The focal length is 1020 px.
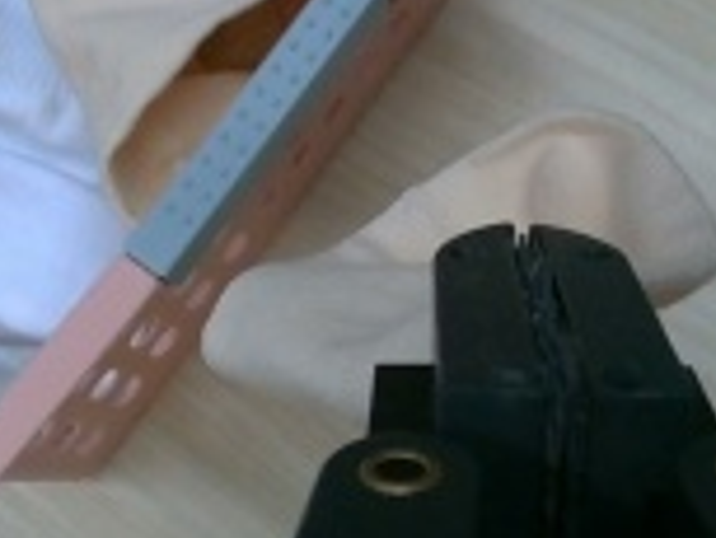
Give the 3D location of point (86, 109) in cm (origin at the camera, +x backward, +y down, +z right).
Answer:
(-24.5, -3.8, -6.4)

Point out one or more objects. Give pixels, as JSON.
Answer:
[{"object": "peach sock", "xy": [568, 217]}]

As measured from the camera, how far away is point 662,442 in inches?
3.05

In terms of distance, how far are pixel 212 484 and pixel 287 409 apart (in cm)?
2.8

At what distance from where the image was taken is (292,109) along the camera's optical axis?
8.19 inches

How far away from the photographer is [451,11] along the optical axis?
296mm

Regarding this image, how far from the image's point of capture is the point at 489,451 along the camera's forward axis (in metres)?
0.081

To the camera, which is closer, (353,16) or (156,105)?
(353,16)

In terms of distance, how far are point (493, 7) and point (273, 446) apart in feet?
0.461

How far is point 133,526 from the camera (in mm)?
274

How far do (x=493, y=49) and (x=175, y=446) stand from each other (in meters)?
0.143

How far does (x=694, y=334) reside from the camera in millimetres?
262

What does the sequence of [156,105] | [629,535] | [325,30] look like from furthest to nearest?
[156,105] → [325,30] → [629,535]

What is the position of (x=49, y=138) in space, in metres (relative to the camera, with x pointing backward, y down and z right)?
(-0.287, -0.036, -0.085)

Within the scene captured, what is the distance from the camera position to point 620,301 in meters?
0.093

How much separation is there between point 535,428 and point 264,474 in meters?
0.199

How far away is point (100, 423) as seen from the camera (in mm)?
255
